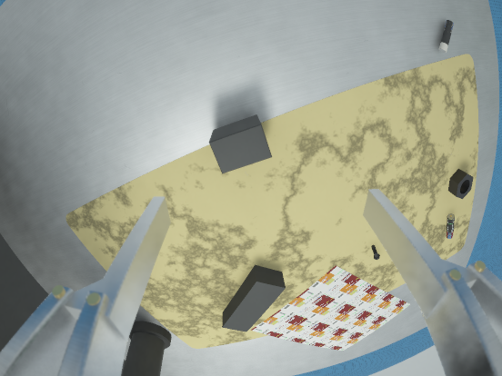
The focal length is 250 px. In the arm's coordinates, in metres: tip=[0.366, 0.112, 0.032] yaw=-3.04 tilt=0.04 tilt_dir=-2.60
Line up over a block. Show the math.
Block: pixel (239, 143)
Going straight down, the gripper lands at: (255, 146)
Offset right in the image ≈ -0.013 m
Offset up in the image ≈ 0.002 m
Image right, in the arm's axes = (cos(yaw), sin(yaw)) = (cos(-3.04), sin(-3.04)) = (-0.995, -0.101)
Image up, in the arm's axes = (-sin(yaw), cos(yaw)) = (0.101, -0.995)
Move = offset right · image right + offset up · image up = -0.013 · (-0.995, -0.101) + 0.002 · (0.101, -0.995) = (0.013, -0.001) m
Target = tip + move = (0.366, 0.112) + (0.013, -0.001) = (0.379, 0.111) m
Length of the move = √(0.013² + (-0.001)²) = 0.013 m
Lined up before the move (within 0.02 m)? 0.013 < 0.02, so yes
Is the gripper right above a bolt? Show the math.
Bolt: pixel (375, 252)
Going straight down, the gripper lands at: (255, 146)
Offset right in the image ≈ 0.180 m
Offset up in the image ≈ -0.180 m
Image right, in the arm's axes = (cos(yaw), sin(yaw)) = (cos(-3.04), sin(-3.04)) = (-0.995, -0.101)
Image up, in the arm's axes = (-sin(yaw), cos(yaw)) = (0.101, -0.995)
Move = offset right · image right + offset up · image up = 0.180 · (-0.995, -0.101) + (-0.180) · (0.101, -0.995) = (-0.197, 0.161) m
Target = tip + move = (0.366, 0.112) + (-0.197, 0.161) = (0.169, 0.273) m
Length of the move = √((-0.197)² + 0.161²) = 0.254 m
Lined up (within 0.02 m)? 0.254 ≥ 0.02, so no
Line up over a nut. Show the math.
Nut: pixel (456, 183)
Going straight down, the gripper lands at: (255, 146)
Offset right in the image ≈ 0.298 m
Offset up in the image ≈ -0.068 m
Image right, in the arm's axes = (cos(yaw), sin(yaw)) = (cos(-3.04), sin(-3.04)) = (-0.995, -0.101)
Image up, in the arm's axes = (-sin(yaw), cos(yaw)) = (0.101, -0.995)
Move = offset right · image right + offset up · image up = 0.298 · (-0.995, -0.101) + (-0.068) · (0.101, -0.995) = (-0.303, 0.038) m
Target = tip + move = (0.366, 0.112) + (-0.303, 0.038) = (0.063, 0.150) m
Length of the move = √((-0.303)² + 0.038²) = 0.305 m
Lined up before the move (within 0.02 m)? 0.305 ≥ 0.02, so no
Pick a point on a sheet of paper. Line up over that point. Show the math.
Sheet of paper: pixel (334, 312)
Going straight down, the gripper lands at: (255, 146)
Offset right in the image ≈ 0.148 m
Offset up in the image ≈ -0.338 m
Image right, in the arm's axes = (cos(yaw), sin(yaw)) = (cos(-3.04), sin(-3.04)) = (-0.995, -0.101)
Image up, in the arm's axes = (-sin(yaw), cos(yaw)) = (0.101, -0.995)
Move = offset right · image right + offset up · image up = 0.148 · (-0.995, -0.101) + (-0.338) · (0.101, -0.995) = (-0.181, 0.321) m
Target = tip + move = (0.366, 0.112) + (-0.181, 0.321) = (0.185, 0.433) m
Length of the move = √((-0.181)² + 0.321²) = 0.369 m
Lined up before the move (within 0.02 m)? 0.369 ≥ 0.02, so no
